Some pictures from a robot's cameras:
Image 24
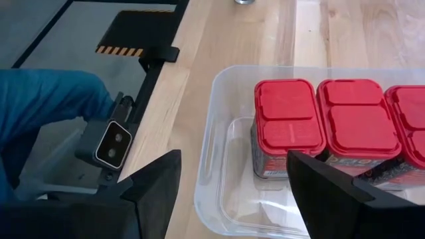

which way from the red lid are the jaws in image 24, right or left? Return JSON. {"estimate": "left"}
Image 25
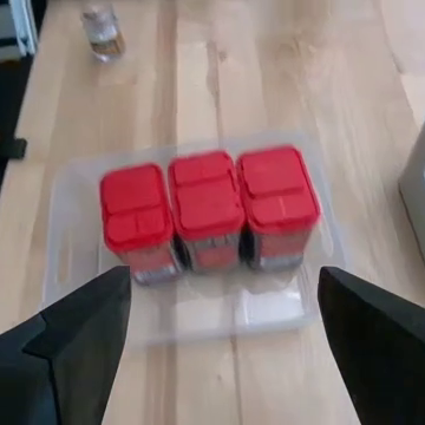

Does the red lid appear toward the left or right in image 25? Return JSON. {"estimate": "left"}
